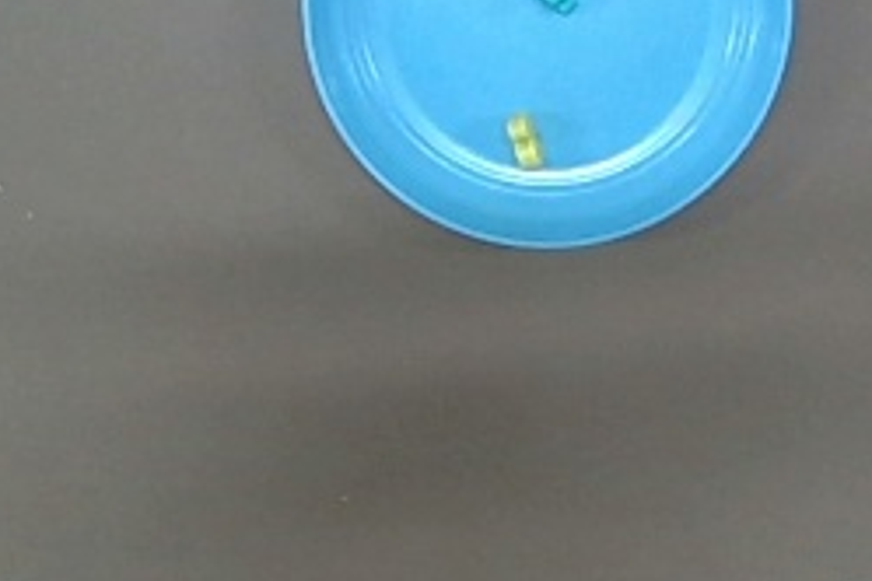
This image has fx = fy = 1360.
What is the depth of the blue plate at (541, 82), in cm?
54.7
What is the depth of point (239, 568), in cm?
60.1
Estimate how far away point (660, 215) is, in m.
0.560
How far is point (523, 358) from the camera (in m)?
0.590
